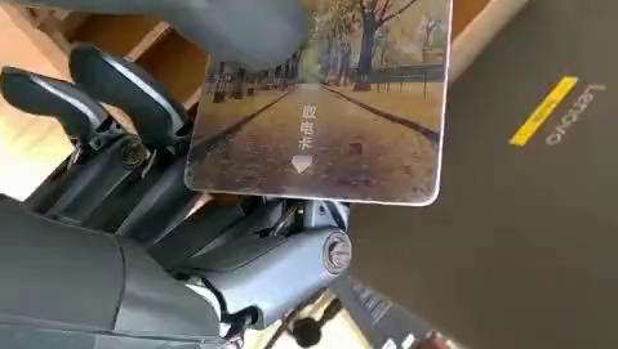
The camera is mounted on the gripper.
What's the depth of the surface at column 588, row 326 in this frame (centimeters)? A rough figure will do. about 27 centimeters
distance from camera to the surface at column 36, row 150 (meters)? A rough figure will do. about 0.30 meters
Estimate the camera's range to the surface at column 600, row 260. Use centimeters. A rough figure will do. about 29 centimeters
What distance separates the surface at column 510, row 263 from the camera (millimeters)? about 322 millimeters
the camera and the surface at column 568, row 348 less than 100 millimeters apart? no
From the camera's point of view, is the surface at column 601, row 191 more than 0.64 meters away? no
